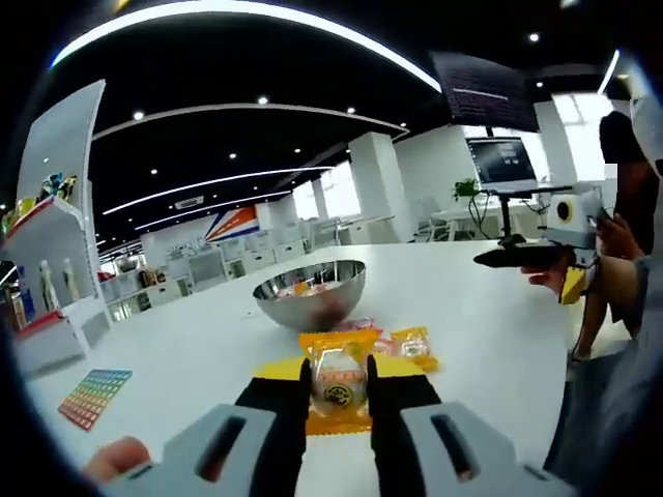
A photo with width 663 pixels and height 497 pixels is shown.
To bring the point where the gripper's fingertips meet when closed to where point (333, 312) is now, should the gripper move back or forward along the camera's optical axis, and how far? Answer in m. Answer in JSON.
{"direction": "forward", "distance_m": 0.182}

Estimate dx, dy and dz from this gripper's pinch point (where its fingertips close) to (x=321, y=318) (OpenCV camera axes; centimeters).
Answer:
(-2.3, 4.4, 18.0)

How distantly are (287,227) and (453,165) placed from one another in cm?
388.7

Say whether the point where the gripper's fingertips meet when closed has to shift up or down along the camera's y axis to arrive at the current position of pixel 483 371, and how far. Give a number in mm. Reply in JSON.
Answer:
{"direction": "down", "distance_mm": 75}

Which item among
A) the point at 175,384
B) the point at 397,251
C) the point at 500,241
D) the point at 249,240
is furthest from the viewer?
the point at 249,240

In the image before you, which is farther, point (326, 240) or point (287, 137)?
point (287, 137)

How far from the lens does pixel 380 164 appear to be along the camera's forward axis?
4203 mm

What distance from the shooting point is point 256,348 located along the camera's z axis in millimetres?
332

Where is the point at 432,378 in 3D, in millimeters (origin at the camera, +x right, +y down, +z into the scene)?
(99, 134, 190)

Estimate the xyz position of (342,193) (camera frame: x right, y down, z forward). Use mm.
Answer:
(83, -1624, 5831)

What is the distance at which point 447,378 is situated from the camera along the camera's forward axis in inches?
7.14

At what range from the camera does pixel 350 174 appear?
5584 mm

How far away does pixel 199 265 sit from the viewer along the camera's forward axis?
1.917 m

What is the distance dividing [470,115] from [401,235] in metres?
3.969

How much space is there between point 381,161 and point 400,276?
4253mm

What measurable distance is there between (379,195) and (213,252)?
3.414 meters

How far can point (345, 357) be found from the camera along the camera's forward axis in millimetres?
114

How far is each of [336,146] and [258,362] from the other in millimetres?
5556

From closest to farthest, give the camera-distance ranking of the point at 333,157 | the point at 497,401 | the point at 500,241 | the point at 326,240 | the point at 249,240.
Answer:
the point at 497,401 < the point at 500,241 < the point at 249,240 < the point at 326,240 < the point at 333,157

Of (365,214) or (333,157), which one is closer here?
(365,214)

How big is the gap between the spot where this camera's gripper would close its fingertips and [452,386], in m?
0.150

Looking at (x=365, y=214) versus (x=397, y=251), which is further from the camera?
(x=365, y=214)

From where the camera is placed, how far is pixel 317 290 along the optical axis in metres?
0.401

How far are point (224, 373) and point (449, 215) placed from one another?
229.8cm

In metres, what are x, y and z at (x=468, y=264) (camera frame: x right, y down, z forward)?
(0.329, 0.030, 0.487)

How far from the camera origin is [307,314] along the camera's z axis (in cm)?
29.2

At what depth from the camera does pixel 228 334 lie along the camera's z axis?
395 millimetres
